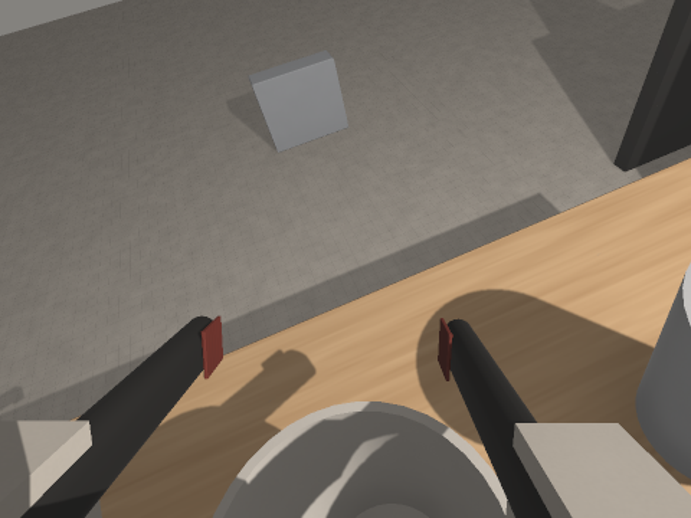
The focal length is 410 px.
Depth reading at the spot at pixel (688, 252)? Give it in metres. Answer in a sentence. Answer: The camera is separated from the spot at pixel (688, 252) by 0.23m.
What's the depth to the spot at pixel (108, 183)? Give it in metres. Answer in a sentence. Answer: Along the camera's viewing axis, the spot at pixel (108, 183) is 1.87m out.
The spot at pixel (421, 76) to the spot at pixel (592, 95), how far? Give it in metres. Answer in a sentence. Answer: The distance from the spot at pixel (421, 76) to the spot at pixel (592, 95) is 0.75m.
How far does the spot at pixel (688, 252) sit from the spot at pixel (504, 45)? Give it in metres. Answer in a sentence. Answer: The distance separating the spot at pixel (504, 45) and the spot at pixel (688, 252) is roughly 2.15m.
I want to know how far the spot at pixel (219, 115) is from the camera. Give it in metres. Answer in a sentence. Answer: The estimated depth of the spot at pixel (219, 115) from the camera is 2.07m.
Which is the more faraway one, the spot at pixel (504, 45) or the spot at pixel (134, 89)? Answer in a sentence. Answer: Measured from the camera, the farther of the spot at pixel (504, 45) and the spot at pixel (134, 89) is the spot at pixel (134, 89).
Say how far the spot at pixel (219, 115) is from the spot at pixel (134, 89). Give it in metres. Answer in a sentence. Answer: The spot at pixel (219, 115) and the spot at pixel (134, 89) are 0.73m apart.
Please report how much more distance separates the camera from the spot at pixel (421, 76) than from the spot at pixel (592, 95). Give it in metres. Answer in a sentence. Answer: Seen from the camera, the spot at pixel (421, 76) lies further off than the spot at pixel (592, 95) by about 0.34m.
